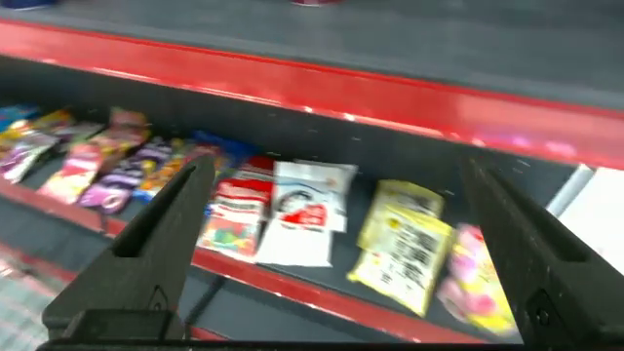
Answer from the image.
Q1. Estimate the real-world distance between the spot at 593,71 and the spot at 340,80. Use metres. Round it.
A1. 0.20 metres

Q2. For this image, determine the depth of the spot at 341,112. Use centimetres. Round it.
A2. 27 centimetres

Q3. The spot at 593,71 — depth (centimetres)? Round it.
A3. 26 centimetres

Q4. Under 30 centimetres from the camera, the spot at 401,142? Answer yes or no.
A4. no

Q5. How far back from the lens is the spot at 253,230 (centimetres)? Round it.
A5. 62 centimetres

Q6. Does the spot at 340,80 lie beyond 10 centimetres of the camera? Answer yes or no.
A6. yes

